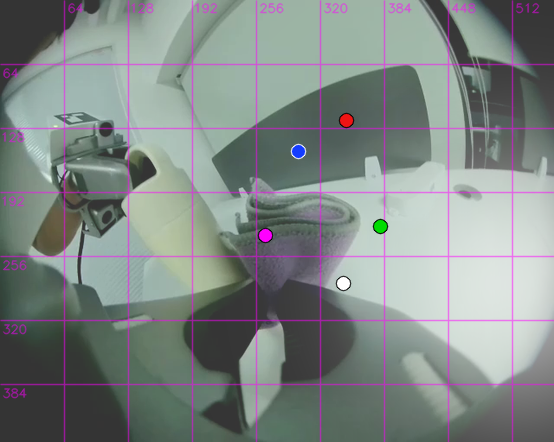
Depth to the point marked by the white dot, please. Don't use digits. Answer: Fifteen centimetres
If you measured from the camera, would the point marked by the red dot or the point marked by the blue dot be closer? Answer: The point marked by the red dot
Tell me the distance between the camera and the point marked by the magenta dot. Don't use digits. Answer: Eight centimetres
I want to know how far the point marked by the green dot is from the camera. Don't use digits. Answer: Eighteen centimetres
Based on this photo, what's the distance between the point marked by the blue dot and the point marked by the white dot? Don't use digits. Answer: Thirty-eight centimetres
